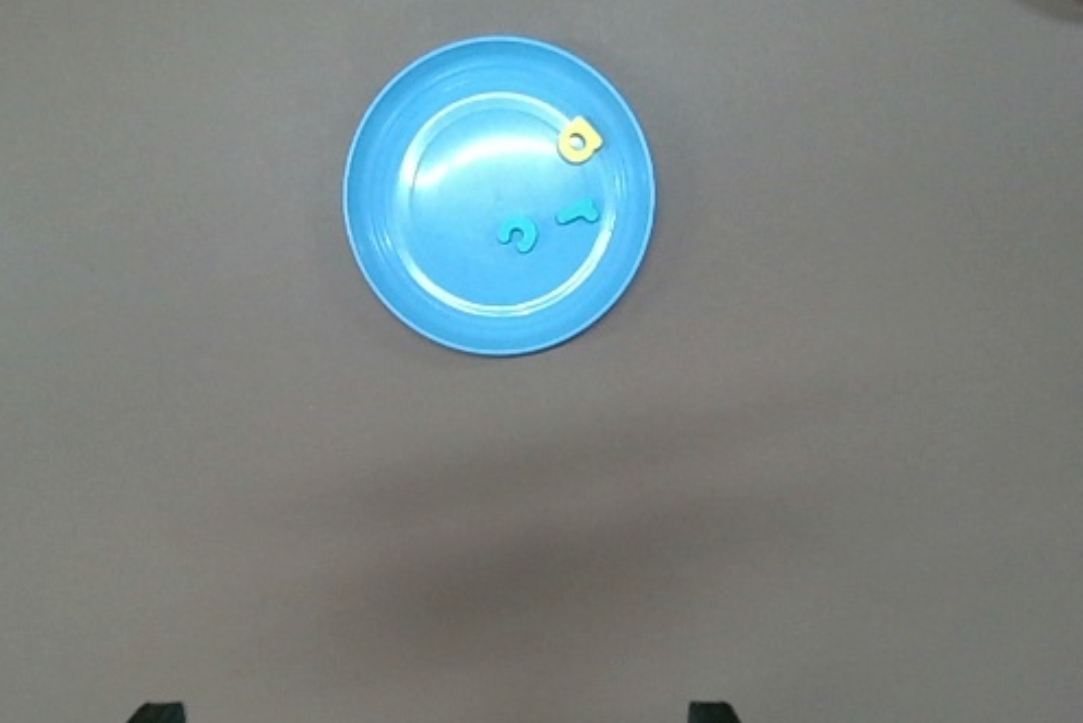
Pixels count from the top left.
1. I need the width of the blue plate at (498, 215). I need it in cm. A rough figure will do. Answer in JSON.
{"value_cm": 20}
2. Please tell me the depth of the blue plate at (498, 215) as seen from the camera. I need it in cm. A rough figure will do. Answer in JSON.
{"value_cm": 55}
